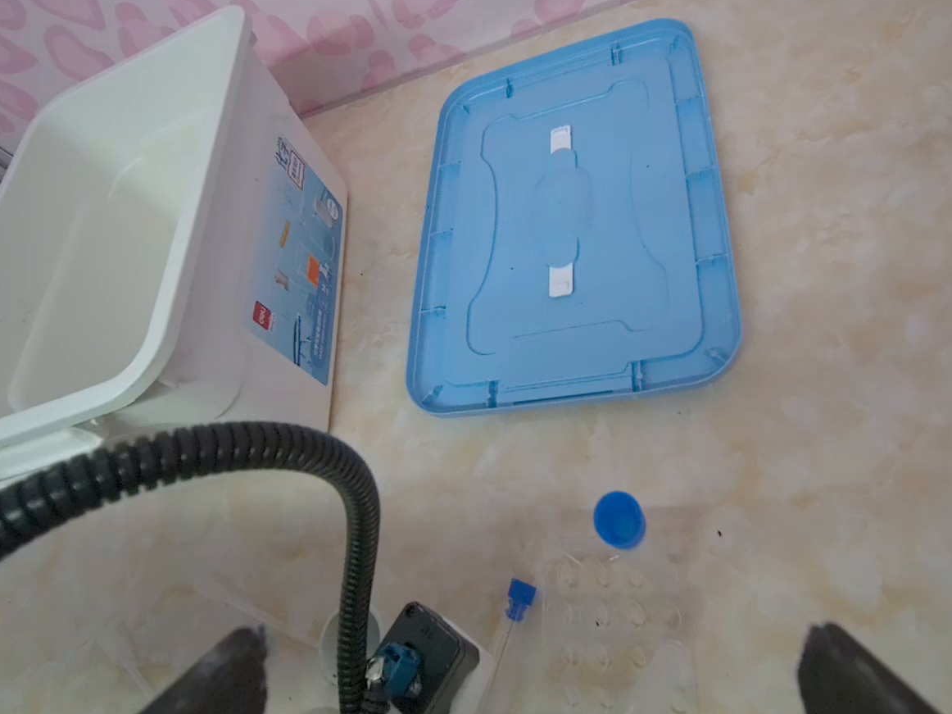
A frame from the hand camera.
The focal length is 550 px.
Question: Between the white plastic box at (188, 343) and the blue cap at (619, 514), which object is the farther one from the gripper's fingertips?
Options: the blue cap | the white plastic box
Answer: the white plastic box

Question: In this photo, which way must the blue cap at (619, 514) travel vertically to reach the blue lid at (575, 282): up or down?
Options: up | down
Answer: up

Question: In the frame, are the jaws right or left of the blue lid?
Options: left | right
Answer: left

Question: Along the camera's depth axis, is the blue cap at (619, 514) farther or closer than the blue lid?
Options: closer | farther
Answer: closer

